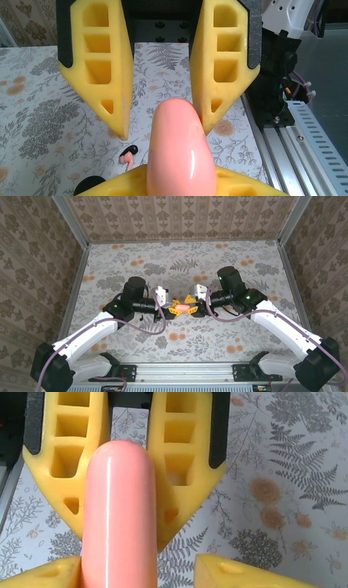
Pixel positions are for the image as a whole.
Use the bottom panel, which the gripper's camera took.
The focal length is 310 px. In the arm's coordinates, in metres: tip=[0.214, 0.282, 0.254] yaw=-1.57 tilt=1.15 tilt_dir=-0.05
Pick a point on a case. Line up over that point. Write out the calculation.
Case: at (118, 530)
Spot straight below the gripper: (140, 569)
Gap right in the image ≈ -0.007 m
Gap up in the image ≈ 0.004 m
Image right, in the arm's axes = (cos(yaw), sin(yaw)) = (cos(-1.57), sin(-1.57)) = (0.001, -1.000)
Image up, in the arm's axes = (-sin(yaw), cos(yaw)) = (1.000, 0.001)
Move = gap right * image right + gap up * image up = -0.007 * (0.001, -1.000) + 0.004 * (1.000, 0.001) = (0.004, 0.007) m
New position = tip + move = (0.214, 0.282) + (0.004, 0.007) = (0.218, 0.289) m
Length of the move = sqrt(0.004^2 + 0.007^2) = 0.008 m
Already lined up (within 0.02 m)? 0.008 < 0.02, so yes
